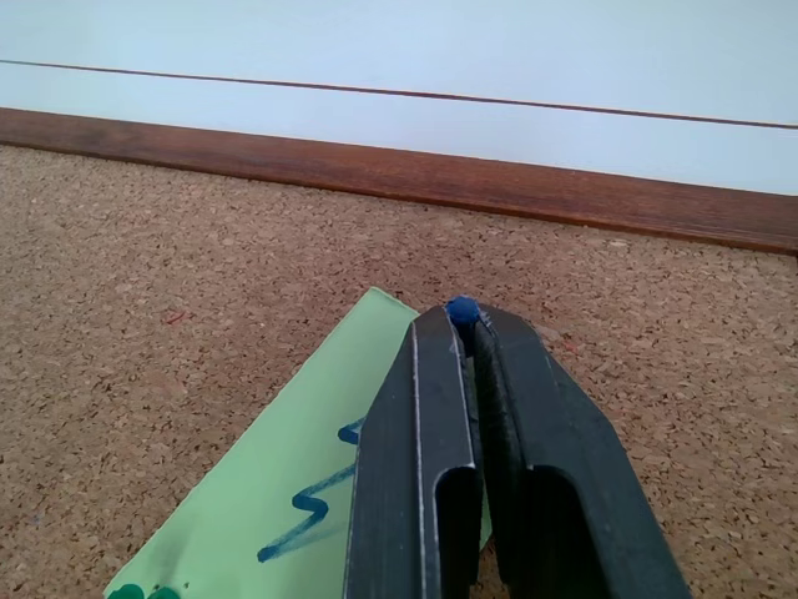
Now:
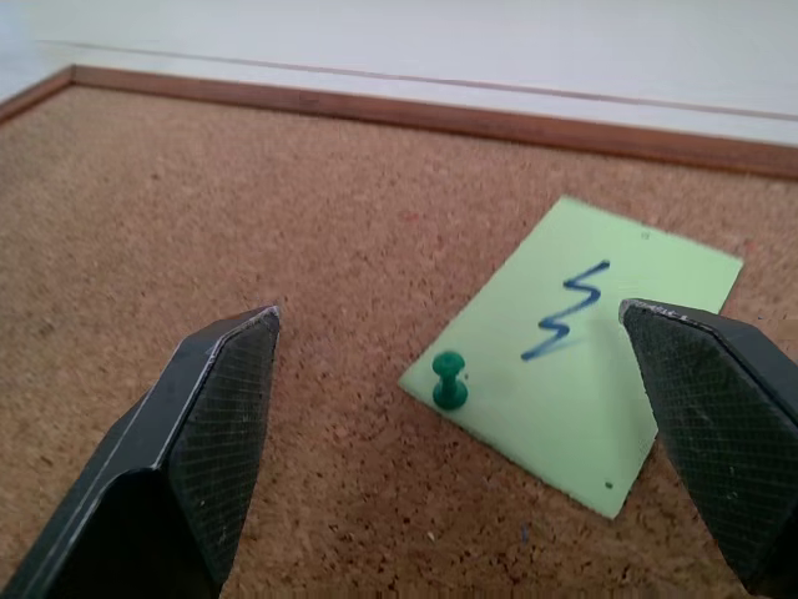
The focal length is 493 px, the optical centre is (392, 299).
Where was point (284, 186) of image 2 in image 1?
[40, 273]
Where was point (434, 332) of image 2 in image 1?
[165, 507]
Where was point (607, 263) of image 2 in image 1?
hidden
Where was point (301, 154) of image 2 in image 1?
[70, 219]
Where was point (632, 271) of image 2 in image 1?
hidden
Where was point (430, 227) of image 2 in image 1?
[195, 333]
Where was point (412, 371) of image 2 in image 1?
[122, 576]
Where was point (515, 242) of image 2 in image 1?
[289, 353]
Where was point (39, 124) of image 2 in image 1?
out of view
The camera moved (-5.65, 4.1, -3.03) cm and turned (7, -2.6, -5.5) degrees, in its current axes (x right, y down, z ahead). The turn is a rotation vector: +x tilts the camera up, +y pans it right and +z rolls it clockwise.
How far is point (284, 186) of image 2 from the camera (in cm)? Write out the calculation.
In image 1: (40, 273)
Lens distortion: small
Corrected for the turn = (40, 273) rotated by (-7, 2.6, 5.5) degrees = (75, 302)
Shift in x = 75 - 284 = -209 px
Pixels from centre = 75 - 392 = -317 px
Depth = (focal length × move right - pixels from centre × move ahead) / shift = (493 × (-5.65) - (-317) × (-3.03)) / (-209) = (-2785.45 - 960.51) / (-209) = -3745.96 / (-209) = 17.9 cm
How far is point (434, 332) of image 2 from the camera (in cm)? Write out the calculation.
In image 1: (165, 507)
Lens distortion: small
Corrected for the turn = (165, 507) rotated by (-7, 2.6, 5.5) degrees = (157, 553)
Shift in x = 157 - 434 = -277 px
Pixels from centre = 157 - 392 = -235 px
Depth = (focal length × move right - pixels from centre × move ahead) / shift = (493 × (-5.65) - (-235) × (-3.03)) / (-277) = (-2785.45 - 712.05) / (-277) = -3497.5 / (-277) = 12.6 cm
